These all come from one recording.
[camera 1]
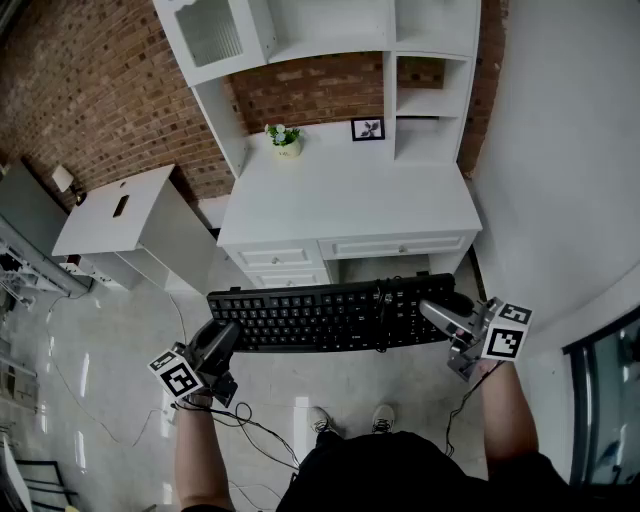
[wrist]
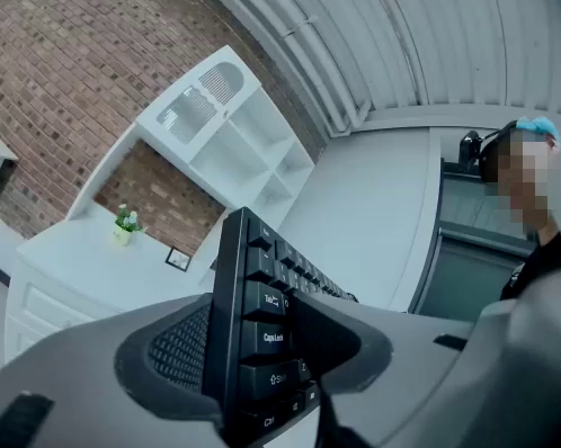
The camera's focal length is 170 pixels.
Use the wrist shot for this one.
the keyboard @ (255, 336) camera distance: 3.5 inches
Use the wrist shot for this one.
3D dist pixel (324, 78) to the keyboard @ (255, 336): 70.4 inches
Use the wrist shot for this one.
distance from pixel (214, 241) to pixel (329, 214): 35.9 inches
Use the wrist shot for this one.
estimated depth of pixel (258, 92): 32.7 inches
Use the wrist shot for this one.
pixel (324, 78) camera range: 47.0 inches
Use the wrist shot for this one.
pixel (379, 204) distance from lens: 46.7 inches
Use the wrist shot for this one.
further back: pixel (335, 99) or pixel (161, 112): pixel (335, 99)
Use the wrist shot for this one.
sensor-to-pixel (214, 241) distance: 37.5 inches
